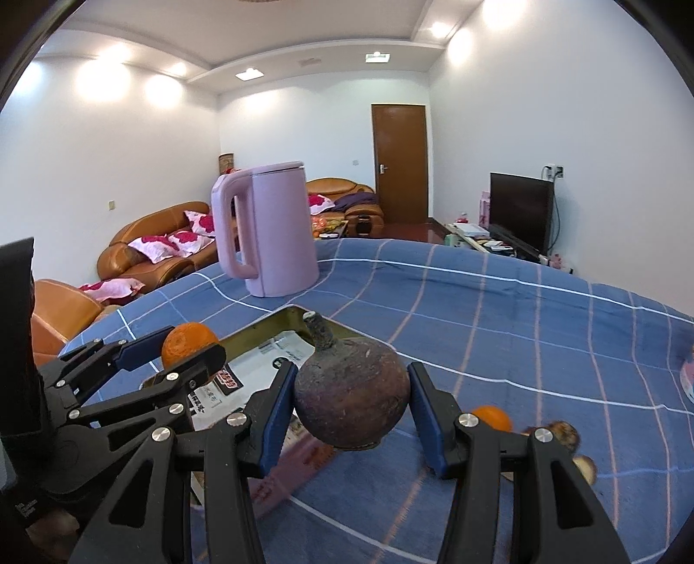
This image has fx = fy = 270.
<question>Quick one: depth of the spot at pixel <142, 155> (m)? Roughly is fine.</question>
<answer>~2.1 meters.</answer>
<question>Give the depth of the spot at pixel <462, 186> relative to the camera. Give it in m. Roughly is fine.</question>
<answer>~2.7 meters.</answer>
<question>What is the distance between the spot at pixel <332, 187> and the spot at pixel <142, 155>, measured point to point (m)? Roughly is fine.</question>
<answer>~2.7 meters.</answer>
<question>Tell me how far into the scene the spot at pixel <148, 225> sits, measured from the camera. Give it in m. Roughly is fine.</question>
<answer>~2.0 meters.</answer>
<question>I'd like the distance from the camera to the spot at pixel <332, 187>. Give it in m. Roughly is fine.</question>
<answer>~3.6 meters.</answer>
